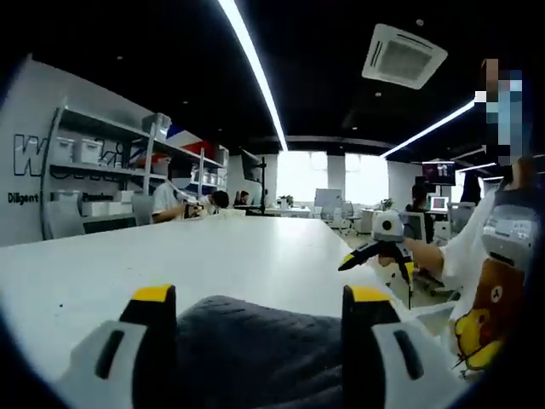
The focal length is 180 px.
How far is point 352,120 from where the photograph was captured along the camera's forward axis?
3.674 m

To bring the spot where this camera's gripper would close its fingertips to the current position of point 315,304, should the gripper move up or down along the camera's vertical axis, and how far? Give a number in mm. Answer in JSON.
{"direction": "down", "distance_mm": 140}

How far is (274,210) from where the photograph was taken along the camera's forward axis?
3461mm

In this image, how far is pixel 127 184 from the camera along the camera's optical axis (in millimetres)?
2169

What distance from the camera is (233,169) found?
560.3 centimetres

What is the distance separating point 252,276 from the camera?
435 mm

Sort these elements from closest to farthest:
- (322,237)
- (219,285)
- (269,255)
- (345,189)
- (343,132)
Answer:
(219,285) → (269,255) → (322,237) → (343,132) → (345,189)

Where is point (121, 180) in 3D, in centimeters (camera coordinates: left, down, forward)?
(224.2, -39.5, 203.3)

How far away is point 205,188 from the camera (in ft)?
13.851

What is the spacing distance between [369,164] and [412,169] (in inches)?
81.70

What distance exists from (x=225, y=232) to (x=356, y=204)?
5.597m

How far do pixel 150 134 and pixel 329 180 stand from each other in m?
5.286

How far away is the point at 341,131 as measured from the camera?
4462mm

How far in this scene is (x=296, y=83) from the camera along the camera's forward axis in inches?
101.82

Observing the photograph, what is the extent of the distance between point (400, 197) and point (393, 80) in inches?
197.73

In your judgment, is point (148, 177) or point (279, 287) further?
point (148, 177)

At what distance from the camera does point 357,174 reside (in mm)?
5624

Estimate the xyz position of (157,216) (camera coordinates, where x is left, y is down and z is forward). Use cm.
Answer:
(91.9, 9.0, 129.2)

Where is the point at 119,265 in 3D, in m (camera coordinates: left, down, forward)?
(0.430, 0.172, 0.363)

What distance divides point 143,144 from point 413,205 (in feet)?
12.310

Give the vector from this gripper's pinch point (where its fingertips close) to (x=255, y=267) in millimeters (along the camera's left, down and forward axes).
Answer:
(33, 128, 371)

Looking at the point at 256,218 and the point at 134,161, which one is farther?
the point at 134,161

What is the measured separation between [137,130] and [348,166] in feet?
19.652

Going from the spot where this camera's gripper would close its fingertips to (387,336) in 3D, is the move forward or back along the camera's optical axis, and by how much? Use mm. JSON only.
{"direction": "back", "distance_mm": 80}

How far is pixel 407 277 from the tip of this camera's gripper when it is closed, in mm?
287

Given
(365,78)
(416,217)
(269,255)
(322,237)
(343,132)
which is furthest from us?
(343,132)
